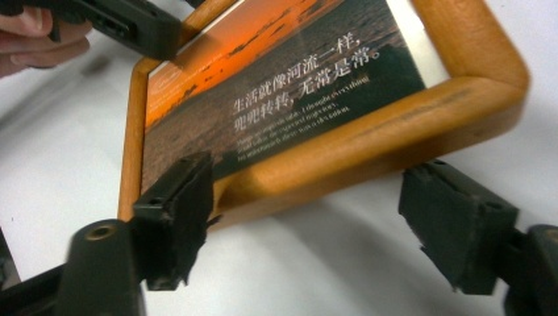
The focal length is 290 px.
**What distance is pixel x=259, y=273 from the camera at?
A. 0.066 metres
B. 0.131 metres
C. 0.184 metres
D. 0.093 metres**
B. 0.131 metres

**does pixel x=129, y=235 sit closer to the lens than pixel x=440, y=294 does
A. Yes
B. No**
A. Yes

**depth check: pixel x=550, y=108 vs pixel x=503, y=257, which is farther
A. pixel x=503, y=257
B. pixel x=550, y=108**
B. pixel x=550, y=108

